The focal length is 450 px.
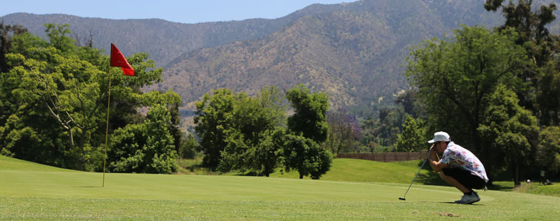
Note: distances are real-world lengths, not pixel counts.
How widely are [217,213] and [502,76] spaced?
51545mm

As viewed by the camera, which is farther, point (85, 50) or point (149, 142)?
point (85, 50)

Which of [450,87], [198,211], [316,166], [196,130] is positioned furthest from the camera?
[196,130]

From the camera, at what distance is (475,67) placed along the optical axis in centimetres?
5112

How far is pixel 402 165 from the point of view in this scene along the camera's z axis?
66.2 meters

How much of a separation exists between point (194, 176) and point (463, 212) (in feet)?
67.7

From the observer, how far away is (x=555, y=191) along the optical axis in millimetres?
32656

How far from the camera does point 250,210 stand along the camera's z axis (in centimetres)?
887

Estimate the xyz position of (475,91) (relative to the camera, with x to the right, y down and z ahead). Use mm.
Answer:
(22131, -2138, 50750)

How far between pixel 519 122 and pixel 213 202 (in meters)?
45.0

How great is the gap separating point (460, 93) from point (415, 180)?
1157 centimetres

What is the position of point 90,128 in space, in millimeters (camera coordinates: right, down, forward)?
(-21742, 2053, 51406)

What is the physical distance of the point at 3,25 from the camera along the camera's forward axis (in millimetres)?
65750

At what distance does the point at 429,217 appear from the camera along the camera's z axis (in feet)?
26.5

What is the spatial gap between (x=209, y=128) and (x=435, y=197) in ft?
204

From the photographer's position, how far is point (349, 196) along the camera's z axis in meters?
14.1

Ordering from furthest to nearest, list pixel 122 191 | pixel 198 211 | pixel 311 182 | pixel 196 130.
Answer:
pixel 196 130
pixel 311 182
pixel 122 191
pixel 198 211

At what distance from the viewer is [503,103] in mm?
48406

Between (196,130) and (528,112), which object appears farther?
(196,130)

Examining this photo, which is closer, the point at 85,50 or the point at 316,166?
the point at 316,166

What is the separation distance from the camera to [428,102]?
5503 centimetres

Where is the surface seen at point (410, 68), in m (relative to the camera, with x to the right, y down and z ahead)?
(16.09, -5.22, 55.16)

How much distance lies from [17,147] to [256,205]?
56034mm
